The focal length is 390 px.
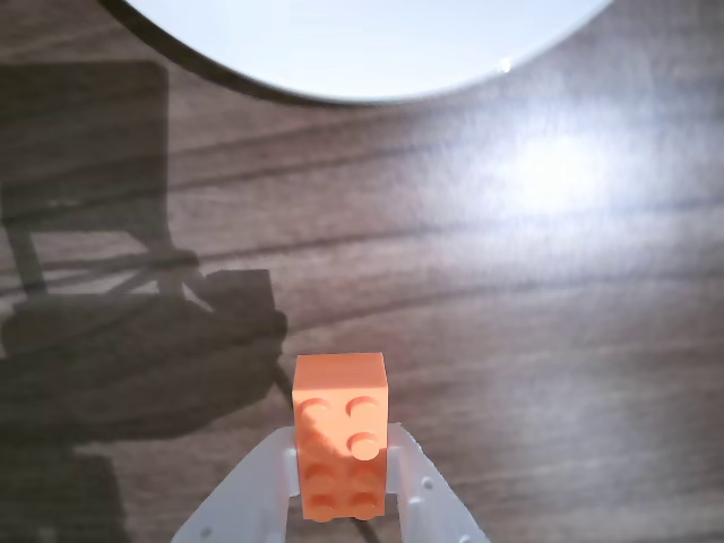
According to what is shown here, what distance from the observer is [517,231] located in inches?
5.89

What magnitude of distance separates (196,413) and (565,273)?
0.519 feet

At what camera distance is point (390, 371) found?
0.528 ft

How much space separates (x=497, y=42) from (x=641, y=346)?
127 mm

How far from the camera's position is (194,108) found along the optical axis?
0.144 m

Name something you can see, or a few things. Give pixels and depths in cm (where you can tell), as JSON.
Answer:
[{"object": "white plate", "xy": [362, 46], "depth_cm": 12.4}, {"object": "orange lego block", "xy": [341, 434]}]

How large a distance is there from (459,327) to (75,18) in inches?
7.18

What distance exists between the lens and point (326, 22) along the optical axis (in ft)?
0.411

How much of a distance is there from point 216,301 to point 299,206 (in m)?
0.050

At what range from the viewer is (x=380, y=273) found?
0.154 meters

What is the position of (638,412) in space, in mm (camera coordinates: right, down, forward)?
(127, 48, 162)

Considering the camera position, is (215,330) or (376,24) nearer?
(376,24)

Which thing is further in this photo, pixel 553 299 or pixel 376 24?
pixel 553 299

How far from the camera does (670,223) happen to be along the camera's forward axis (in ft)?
0.485

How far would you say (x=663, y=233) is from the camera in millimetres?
149

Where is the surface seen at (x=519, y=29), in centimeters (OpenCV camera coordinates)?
(5.7, -8.0, 11.8)

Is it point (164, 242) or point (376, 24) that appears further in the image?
point (164, 242)

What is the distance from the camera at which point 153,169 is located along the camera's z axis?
0.485ft
